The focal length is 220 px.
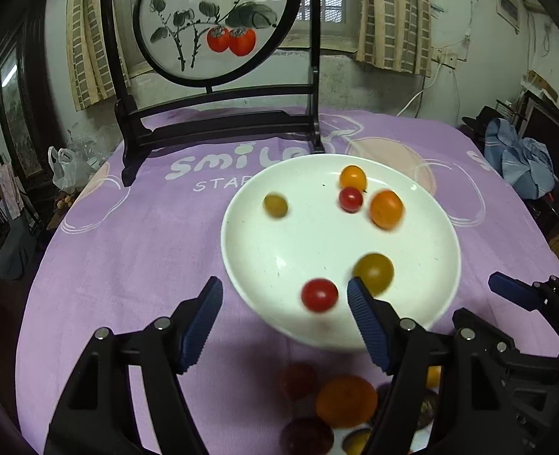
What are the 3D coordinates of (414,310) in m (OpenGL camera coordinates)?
(0.123, -0.076, -0.168)

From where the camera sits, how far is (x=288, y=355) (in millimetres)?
165

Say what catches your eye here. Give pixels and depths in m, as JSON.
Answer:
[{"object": "blurred orange mandarin", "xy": [386, 209], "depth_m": 0.222}, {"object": "black wooden screen stand", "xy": [219, 124], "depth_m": 0.351}, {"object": "blurred small yellow-brown fruit", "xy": [275, 205], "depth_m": 0.242}, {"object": "white plate", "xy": [422, 318], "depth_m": 0.149}, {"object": "small orange tomato", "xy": [353, 177], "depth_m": 0.266}, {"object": "yellow-green tomato", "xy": [373, 273], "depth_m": 0.169}]

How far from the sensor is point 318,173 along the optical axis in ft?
0.97

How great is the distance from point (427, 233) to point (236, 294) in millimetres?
226

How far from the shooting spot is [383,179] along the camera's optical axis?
280 mm

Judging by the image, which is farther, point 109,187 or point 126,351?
point 109,187

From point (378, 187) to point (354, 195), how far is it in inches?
2.27

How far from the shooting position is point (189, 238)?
0.24m

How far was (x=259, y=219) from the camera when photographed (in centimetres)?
25.4

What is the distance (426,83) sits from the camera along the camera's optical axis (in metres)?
0.74

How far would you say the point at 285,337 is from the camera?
0.577 feet

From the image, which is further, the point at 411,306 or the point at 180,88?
the point at 180,88

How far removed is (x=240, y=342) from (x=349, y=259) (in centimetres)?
13.3

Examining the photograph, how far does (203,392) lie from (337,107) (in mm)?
1086

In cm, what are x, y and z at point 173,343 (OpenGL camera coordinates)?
(-3.9, -4.3, -6.7)

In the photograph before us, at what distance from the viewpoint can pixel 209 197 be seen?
284mm

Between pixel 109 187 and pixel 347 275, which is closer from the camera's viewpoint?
pixel 347 275
